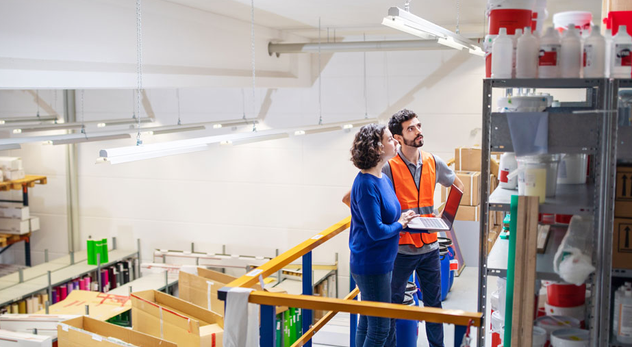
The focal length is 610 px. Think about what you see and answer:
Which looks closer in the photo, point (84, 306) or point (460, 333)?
point (460, 333)

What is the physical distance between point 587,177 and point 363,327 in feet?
5.02

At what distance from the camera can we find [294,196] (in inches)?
375

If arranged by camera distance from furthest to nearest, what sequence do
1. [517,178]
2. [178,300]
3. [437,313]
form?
[178,300] > [517,178] > [437,313]

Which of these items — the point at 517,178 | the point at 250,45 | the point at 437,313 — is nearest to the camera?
the point at 437,313

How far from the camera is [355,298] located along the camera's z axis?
462 cm

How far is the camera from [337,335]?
593 cm

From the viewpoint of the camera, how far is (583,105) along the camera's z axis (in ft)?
12.5

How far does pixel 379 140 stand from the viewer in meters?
3.37

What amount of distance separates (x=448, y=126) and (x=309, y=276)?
5495 mm

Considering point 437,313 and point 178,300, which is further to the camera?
point 178,300

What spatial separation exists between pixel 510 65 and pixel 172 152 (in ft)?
9.36

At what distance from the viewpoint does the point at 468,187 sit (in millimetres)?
6848

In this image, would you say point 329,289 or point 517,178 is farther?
point 329,289

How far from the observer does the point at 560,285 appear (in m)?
2.99

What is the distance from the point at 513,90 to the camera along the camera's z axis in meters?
6.38

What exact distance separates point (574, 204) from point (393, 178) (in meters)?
1.27

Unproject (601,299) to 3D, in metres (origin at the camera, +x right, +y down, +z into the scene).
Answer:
(1.25, 0.55, 2.66)

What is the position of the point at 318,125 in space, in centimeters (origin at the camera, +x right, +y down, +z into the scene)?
(3, -58, 728)

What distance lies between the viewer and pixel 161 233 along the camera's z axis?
10179mm

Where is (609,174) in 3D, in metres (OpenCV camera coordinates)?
(1.26, 0.01, 2.61)

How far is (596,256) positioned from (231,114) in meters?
7.64

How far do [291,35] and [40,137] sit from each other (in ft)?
13.2
